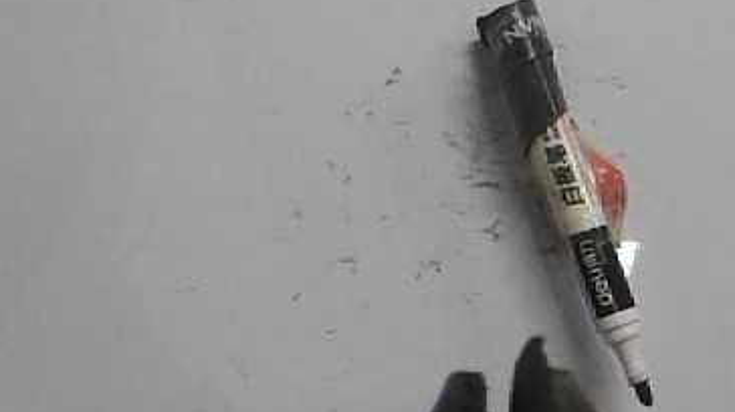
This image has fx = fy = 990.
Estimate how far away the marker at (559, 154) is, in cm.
32.6
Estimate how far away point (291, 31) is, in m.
0.351
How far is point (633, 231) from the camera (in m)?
0.345
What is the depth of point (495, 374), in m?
0.339
